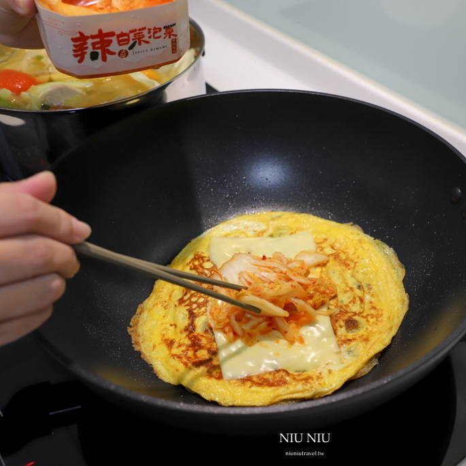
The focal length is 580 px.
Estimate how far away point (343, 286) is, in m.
0.586
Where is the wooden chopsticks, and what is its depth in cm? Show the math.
Location: (163, 273)
Opposite edges: (72, 245), (259, 310)
Apparent span = sqrt((259 - 72)^2 + (310 - 245)^2) = 198 px
Physical span: about 13.0 cm
Depth = focal length * physical span / apparent span = 580 * 13.0 / 198 = 38.1 cm
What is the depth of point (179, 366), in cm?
51.0
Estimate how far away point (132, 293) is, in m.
0.566
